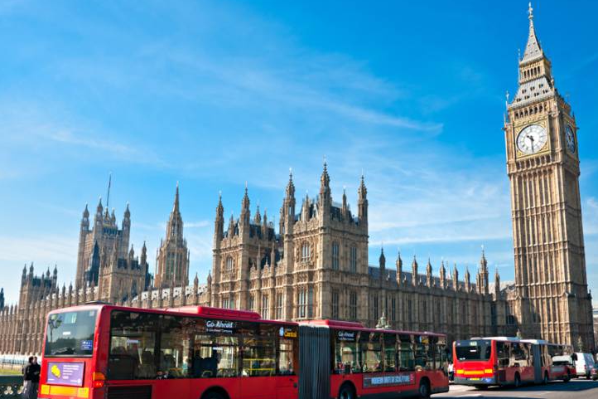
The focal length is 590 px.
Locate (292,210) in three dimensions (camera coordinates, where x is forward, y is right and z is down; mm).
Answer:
(59621, -660, 1119)

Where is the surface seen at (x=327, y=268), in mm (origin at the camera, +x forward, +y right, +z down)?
(54131, 2590, 6328)

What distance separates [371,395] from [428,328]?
149 feet

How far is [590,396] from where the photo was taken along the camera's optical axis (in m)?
28.9

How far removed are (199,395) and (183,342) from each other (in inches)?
66.8

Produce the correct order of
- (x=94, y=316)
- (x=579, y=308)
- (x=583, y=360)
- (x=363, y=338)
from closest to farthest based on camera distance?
(x=94, y=316)
(x=363, y=338)
(x=583, y=360)
(x=579, y=308)

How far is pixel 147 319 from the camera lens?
637 inches

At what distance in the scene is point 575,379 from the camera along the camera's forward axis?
162 ft

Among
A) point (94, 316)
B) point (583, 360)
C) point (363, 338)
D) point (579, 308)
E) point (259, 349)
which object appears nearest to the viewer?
point (94, 316)

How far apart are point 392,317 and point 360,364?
38.9 m

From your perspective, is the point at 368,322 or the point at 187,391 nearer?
the point at 187,391

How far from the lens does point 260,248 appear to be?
65553 mm

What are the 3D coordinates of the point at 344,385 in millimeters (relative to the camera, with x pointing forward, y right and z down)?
(23324, 1755, 7292)

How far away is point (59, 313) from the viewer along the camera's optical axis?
16642 mm

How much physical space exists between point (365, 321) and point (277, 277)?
975 cm

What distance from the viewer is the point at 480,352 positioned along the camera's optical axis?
112 feet

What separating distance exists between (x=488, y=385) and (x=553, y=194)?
173 ft

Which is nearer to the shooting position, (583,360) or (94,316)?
(94,316)

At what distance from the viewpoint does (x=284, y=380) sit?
20.6 meters

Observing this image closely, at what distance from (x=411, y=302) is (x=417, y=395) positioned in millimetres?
38962

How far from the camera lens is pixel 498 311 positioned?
80410mm

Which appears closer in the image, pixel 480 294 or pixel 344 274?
pixel 344 274

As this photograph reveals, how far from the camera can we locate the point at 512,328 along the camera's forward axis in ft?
263
